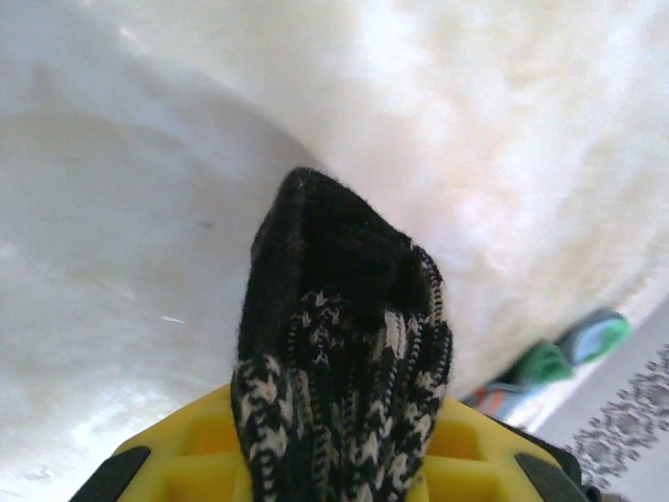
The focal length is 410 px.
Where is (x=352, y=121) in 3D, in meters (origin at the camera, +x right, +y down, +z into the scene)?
(0.006, -0.033, 0.101)

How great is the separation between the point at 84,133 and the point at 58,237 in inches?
0.84

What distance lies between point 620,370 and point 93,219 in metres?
0.749

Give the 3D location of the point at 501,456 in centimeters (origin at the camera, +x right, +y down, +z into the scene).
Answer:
(2.7, 3.1, 6.3)

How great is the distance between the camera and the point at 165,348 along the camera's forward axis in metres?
0.109

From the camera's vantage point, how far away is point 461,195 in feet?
0.477

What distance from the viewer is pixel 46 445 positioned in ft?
0.345

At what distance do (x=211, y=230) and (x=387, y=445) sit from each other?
0.200 feet

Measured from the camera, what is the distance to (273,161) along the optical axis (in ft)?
0.312

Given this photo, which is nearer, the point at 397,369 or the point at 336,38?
the point at 397,369

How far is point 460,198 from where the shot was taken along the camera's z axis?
0.480 ft

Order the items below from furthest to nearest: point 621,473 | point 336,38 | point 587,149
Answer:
point 621,473 → point 587,149 → point 336,38

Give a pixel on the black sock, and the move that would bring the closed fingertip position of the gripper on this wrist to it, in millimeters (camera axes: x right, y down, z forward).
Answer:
(345, 356), offset (2, -17, -24)

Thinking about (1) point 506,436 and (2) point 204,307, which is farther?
(2) point 204,307

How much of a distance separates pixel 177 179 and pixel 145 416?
76 mm

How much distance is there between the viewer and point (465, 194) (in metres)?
0.147

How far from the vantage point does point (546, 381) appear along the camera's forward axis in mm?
324

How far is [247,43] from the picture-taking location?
0.077 metres
